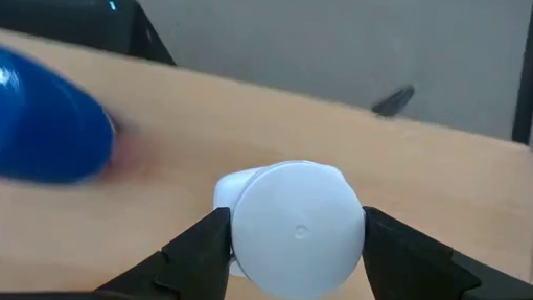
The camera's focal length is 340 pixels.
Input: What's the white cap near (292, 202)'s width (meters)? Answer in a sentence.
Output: The estimated width of the white cap near (292, 202) is 0.039 m.
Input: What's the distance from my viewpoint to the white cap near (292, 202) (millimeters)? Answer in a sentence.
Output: From the lens, the white cap near (292, 202) is about 99 mm away.
